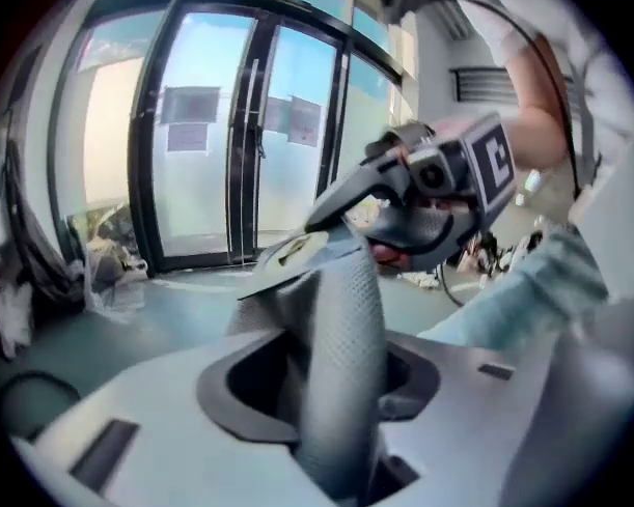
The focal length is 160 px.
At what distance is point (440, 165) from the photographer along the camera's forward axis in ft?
0.308

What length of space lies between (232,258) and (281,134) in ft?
3.749

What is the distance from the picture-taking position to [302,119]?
1.100m

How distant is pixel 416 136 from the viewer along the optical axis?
110mm

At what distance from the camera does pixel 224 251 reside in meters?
1.244

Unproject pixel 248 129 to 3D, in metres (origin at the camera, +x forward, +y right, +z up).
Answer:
(0.936, -0.512, 0.931)

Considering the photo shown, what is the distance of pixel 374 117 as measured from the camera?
1394 mm

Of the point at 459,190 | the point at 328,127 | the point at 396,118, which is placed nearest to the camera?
the point at 459,190

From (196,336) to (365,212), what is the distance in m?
1.952

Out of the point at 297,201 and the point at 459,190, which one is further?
the point at 297,201

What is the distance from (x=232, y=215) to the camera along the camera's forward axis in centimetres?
116.6

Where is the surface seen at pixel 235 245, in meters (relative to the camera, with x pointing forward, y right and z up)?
(1.275, -0.713, 0.073)

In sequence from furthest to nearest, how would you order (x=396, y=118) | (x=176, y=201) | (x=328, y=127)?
(x=396, y=118), (x=328, y=127), (x=176, y=201)

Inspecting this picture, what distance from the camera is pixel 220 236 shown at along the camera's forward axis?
1.196 meters

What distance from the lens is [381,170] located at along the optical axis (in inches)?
5.22

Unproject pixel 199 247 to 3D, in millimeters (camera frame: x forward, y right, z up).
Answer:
(1137, -980, 53)

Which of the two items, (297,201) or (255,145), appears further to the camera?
(297,201)

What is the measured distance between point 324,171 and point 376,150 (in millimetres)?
1418

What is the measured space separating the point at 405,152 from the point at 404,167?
1.4cm

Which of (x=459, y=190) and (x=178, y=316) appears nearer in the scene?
(x=459, y=190)

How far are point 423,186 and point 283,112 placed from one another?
145.7cm

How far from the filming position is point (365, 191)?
137 millimetres

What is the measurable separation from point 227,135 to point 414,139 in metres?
1.315
